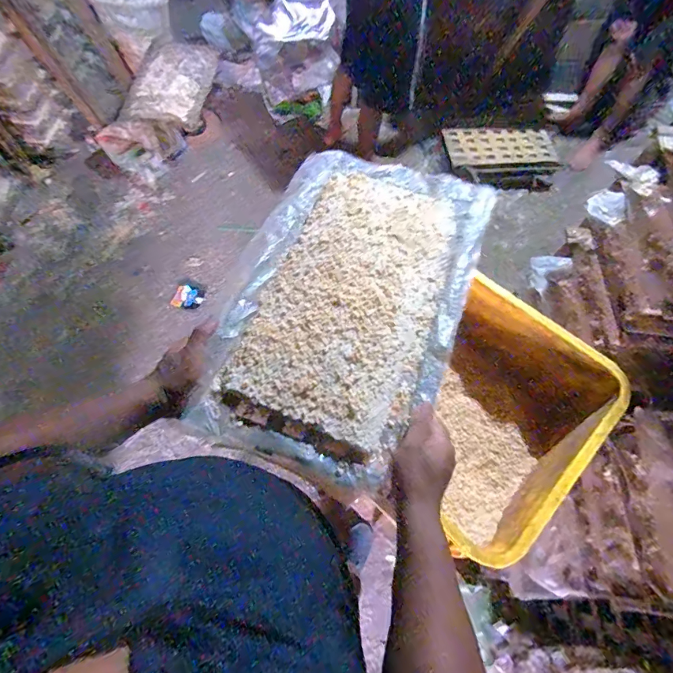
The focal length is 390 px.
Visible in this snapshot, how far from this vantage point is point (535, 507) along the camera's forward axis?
0.58m

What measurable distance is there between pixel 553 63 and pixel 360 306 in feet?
6.93

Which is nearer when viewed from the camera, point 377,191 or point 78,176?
point 377,191

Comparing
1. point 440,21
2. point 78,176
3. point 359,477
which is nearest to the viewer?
point 359,477

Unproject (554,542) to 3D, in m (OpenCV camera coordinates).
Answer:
(0.494, 0.466, 0.907)

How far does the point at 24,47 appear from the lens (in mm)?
1577

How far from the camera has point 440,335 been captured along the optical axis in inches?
22.05

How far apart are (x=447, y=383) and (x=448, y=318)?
9.66 inches

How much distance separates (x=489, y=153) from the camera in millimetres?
1872

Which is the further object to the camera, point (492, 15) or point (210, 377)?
point (492, 15)

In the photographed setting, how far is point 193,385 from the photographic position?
1.787ft

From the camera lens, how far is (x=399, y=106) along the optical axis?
72.78 inches

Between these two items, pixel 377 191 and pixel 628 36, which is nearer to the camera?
pixel 377 191

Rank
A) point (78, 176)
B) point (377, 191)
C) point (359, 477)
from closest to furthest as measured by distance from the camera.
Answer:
point (359, 477), point (377, 191), point (78, 176)

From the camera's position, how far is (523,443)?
751mm

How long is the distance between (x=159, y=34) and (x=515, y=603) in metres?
2.62

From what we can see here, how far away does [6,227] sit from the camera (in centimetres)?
159.6

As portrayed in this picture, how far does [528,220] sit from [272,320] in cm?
183.0

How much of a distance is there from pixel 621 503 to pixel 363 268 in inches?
27.03

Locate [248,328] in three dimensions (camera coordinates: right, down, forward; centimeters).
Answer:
(-12.8, -1.3, 57.5)

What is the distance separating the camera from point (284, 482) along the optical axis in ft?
1.70

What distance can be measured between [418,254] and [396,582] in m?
0.44

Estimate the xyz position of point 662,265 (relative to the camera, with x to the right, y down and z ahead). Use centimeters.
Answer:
(58.7, -12.9, 70.1)
